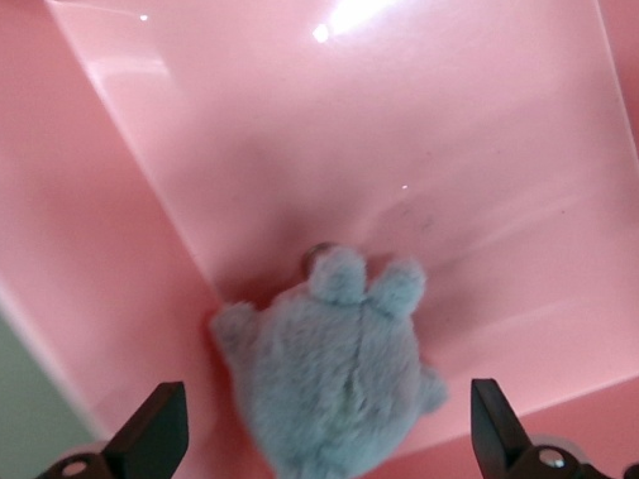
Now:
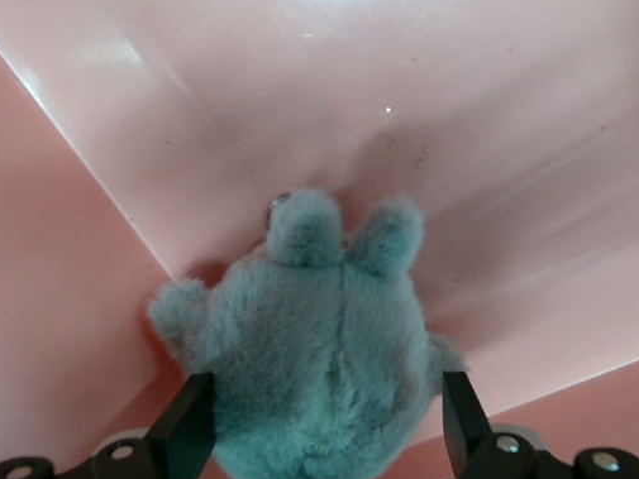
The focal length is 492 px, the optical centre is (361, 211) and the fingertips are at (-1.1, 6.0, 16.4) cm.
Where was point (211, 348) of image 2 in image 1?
[261, 356]
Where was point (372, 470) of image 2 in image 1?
[369, 462]
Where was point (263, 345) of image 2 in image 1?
[300, 359]
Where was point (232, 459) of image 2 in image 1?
[266, 441]
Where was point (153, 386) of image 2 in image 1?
[209, 379]
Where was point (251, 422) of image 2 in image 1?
[285, 415]
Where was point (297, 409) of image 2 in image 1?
[320, 408]
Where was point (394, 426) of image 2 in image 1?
[388, 430]
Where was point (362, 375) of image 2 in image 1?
[370, 389]
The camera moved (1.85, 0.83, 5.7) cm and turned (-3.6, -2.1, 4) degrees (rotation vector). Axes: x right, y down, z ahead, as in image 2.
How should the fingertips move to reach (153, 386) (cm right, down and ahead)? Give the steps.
Same point in image 1: (209, 379)
Lens distortion: small
Without the rotation = (209, 379) rotated by (3.6, 2.1, -4) degrees = (242, 353)
Parallax in x = 242 - 153 = 89 px
Pixels from centre = 242 - 361 = -119 px
Depth = (focal length · move right - pixels from centre · move ahead) / parallax = (492 · 1.85 - (-119) · 5.7) / 89 = (910.2 - (-678.3)) / 89 = 1588.5 / 89 = 17.8 cm
Right of the camera = (x - centre x) · depth / focal length = (153 - 361) · 17.8 / 492 = -7.5 cm
Down from the camera = (y - centre y) · depth / focal length = (386 - 211) · 17.8 / 492 = 6.3 cm
Offset = (right, down, depth) - fingertips = (-7.5, 6.3, 17.8) - (-1.1, 6.0, 16.4) = (-6.4, 0.3, 1.4) cm
Would closing now pinch that exact spot? no
